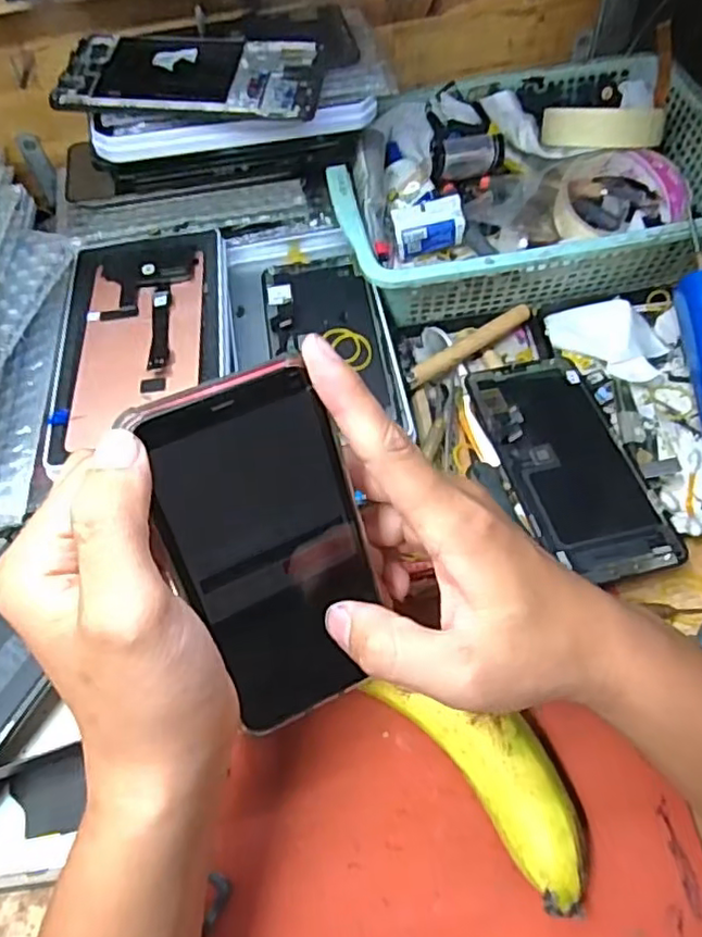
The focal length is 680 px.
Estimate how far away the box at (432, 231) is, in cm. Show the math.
Opposite edges: (394, 235), (465, 219)
Physical span across the line of sight ≈ 5.0 cm
Span in the image = √((465 − 394)² + (235 − 219)²) = 73 px
Depth = focal length × physical span / span in the image = 680 × 5.0 / 73 = 46.6 cm
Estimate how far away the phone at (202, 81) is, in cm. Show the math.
Opposite edges: (63, 71), (321, 82)
Physical span across the line of sight ≈ 15.3 cm
Span in the image = √((321 − 63)² + (82 − 71)²) = 258 px
Depth = focal length × physical span / span in the image = 680 × 15.3 / 258 = 40.3 cm
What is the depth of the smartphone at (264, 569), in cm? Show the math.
Opposite edges: (209, 382), (326, 702)
Physical span across the line of sight ≈ 13.5 cm
Span in the image = √((326 − 209)² + (702 − 382)²) = 341 px
Depth = focal length × physical span / span in the image = 680 × 13.5 / 341 = 26.9 cm
